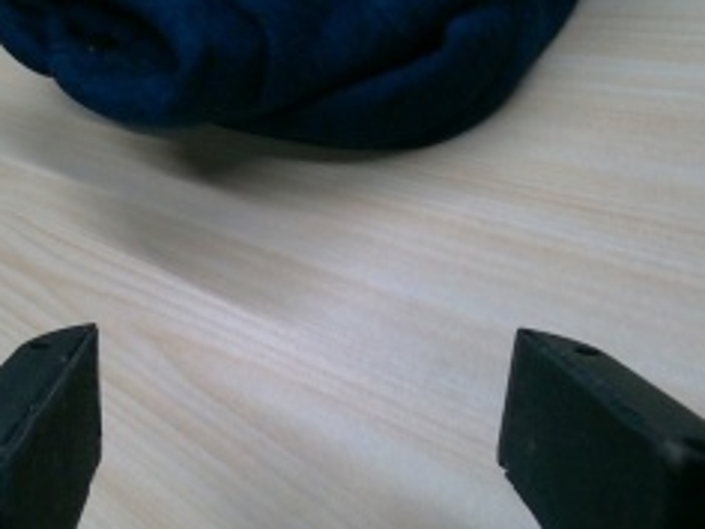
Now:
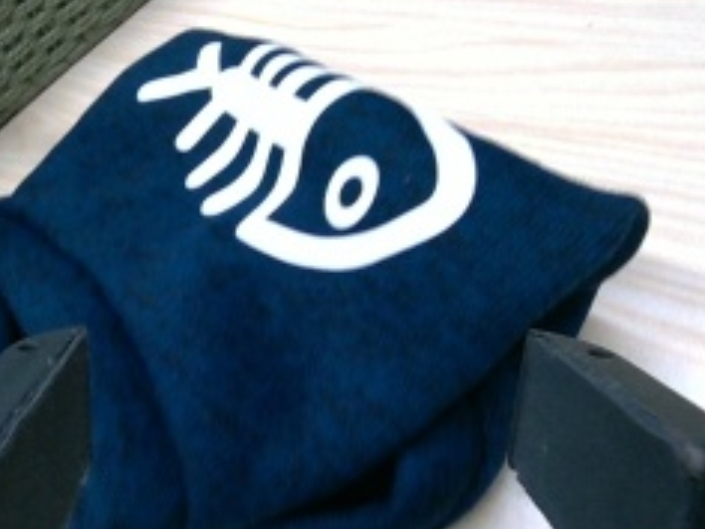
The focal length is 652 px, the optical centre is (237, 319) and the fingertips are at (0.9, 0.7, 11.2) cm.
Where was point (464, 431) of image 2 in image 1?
[503, 6]
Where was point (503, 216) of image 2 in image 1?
out of view
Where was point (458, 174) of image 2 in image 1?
out of view
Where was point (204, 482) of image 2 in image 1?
[281, 29]
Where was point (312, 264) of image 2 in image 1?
out of view
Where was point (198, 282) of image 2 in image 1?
out of view
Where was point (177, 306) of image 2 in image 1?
out of view
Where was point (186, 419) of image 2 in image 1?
out of view
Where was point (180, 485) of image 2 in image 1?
[259, 32]
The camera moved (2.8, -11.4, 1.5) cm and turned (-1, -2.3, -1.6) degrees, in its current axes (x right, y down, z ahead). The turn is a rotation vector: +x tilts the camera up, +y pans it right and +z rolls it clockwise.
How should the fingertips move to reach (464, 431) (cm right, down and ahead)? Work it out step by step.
In image 1: (503, 6)
Lens distortion: small
With the camera's turn undone = (503, 6) rotated by (1, 2.3, 1.6) degrees = (546, -6)
Parallax in y = -6 − 431 = -437 px
Pixels from centre = -6 − 319 = -325 px
Depth = (focal length × move down − pixels from centre × move ahead) / parallax = (652 × (-11.4) − (-325) × 1.5) / (-437) = (-7432.8 − (-487.5)) / (-437) = -6945.3 / (-437) = 15.9 cm
Right of the camera = (x − centre x) × depth / focal length = (464 − 237) × 15.9 / 652 = 5.5 cm
Down from the camera = (y − centre y) × depth / focal length = (431 − 319) × 15.9 / 652 = 2.7 cm
From the fingertips = (right, down, depth) − fingertips = (5.5, 2.7, 15.9) − (0.9, 0.7, 11.2) = (4.6, 2.0, 4.7) cm
Between the fingers? no
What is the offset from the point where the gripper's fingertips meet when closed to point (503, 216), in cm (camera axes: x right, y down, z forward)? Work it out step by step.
In image 1: out of view, so can't triangulate
Depth by eye ≈ 15.9 cm
Right of the camera = (x − centre x) × depth / focal length = (503 − 237) × 15.9 / 652 = 6.5 cm
Down from the camera = (y − centre y) × depth / focal length = (216 − 319) × 15.9 / 652 = -2.5 cm
From the fingertips = (right, down, depth) − fingertips = (6.5, -2.5, 15.9) − (0.9, 0.7, 11.2) = (5.6, -3.2, 4.7) cm
Between the fingers? no
